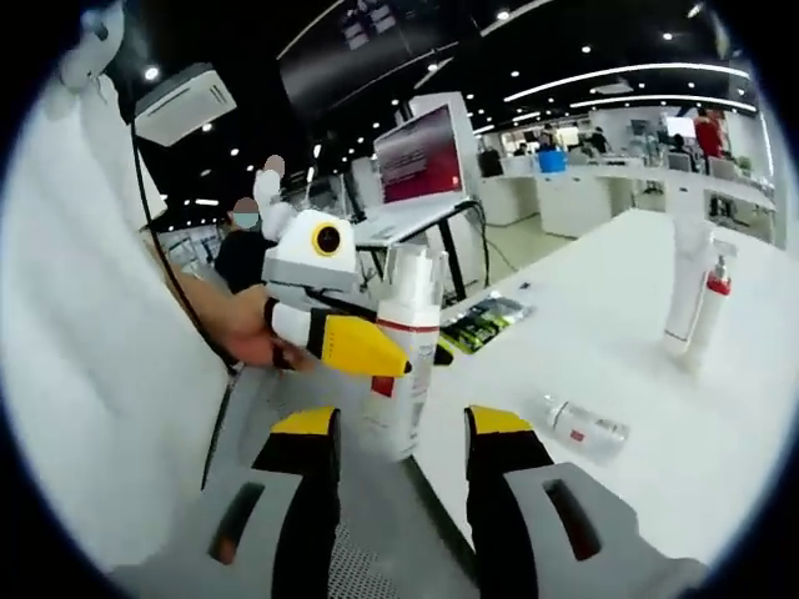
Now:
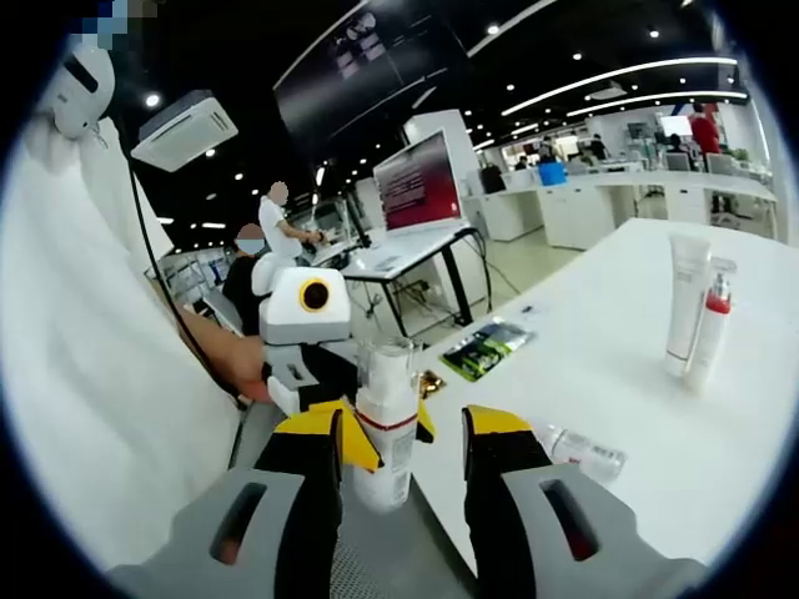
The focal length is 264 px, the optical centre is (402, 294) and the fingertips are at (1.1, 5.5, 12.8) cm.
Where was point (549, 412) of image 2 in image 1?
[549, 383]
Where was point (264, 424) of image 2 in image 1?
[254, 390]
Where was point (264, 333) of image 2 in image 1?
[270, 275]
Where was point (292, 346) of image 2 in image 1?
[299, 287]
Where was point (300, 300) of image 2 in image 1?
[313, 241]
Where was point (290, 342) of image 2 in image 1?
[298, 283]
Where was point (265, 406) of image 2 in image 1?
[257, 369]
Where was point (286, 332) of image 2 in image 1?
[296, 272]
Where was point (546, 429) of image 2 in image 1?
[546, 401]
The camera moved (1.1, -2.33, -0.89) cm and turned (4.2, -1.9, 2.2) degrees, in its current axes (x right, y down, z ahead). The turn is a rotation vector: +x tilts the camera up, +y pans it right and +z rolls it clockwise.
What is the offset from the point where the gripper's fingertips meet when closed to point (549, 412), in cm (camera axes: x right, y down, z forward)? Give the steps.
Match in image 1: (549, 383)
Lens distortion: too large to triangulate
Estimated depth: about 27.1 cm
Right of the camera: about 18.6 cm
Down from the camera: about 14.8 cm
From the fingertips = (right, down, depth) - fingertips = (18.6, 14.8, 27.1) - (1.1, 5.5, 12.8) = (17.5, 9.3, 14.3) cm
Is that point where the fingertips would close? no
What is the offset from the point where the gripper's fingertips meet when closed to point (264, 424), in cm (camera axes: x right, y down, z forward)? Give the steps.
Match in image 1: (254, 390)
Lens distortion: too large to triangulate
Estimated depth: about 20.9 cm
Right of the camera: about -13.4 cm
Down from the camera: about 12.7 cm
From the fingertips = (right, down, depth) - fingertips = (-13.4, 12.7, 20.9) - (1.1, 5.5, 12.8) = (-14.5, 7.2, 8.1) cm
Is that point where the fingertips would close? no
